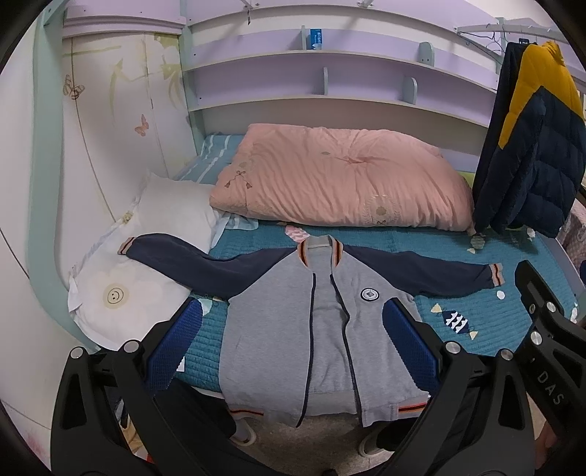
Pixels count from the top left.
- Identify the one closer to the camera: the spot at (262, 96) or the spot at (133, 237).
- the spot at (133, 237)
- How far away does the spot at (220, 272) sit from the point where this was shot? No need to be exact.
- approximately 598mm
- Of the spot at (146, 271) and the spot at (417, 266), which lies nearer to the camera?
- the spot at (146, 271)
